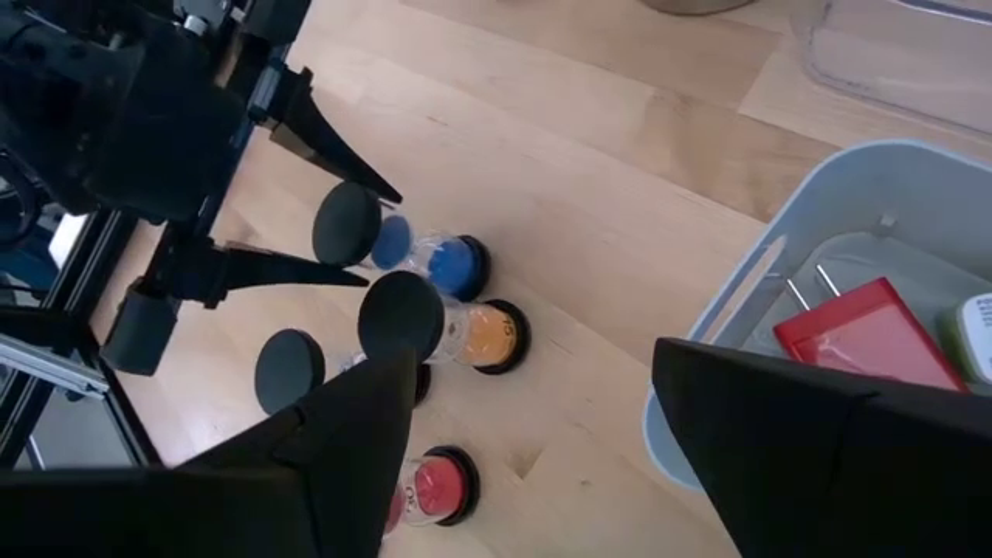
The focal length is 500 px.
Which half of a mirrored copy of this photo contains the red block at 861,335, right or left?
left
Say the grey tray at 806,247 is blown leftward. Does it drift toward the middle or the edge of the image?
the middle
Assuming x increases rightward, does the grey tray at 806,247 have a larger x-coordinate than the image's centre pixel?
yes
